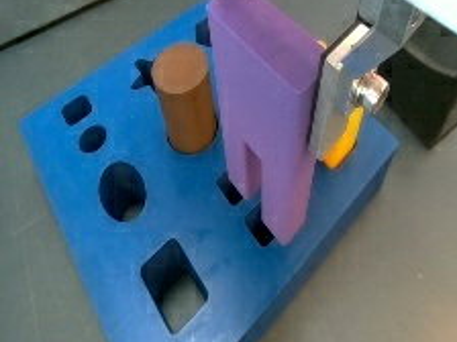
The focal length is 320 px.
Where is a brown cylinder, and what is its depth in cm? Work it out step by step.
Pixel: (184, 100)
Edges: (159, 102), (210, 94)
Span in the image = √((210 - 159)² + (102 - 94)²) = 52 px
Real span ≈ 3.6 cm
Depth = focal length · real span / span in the image = 320 · 3.6 / 52 = 22.2 cm
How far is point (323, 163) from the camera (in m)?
0.250
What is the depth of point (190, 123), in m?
0.235
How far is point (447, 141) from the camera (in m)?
0.320
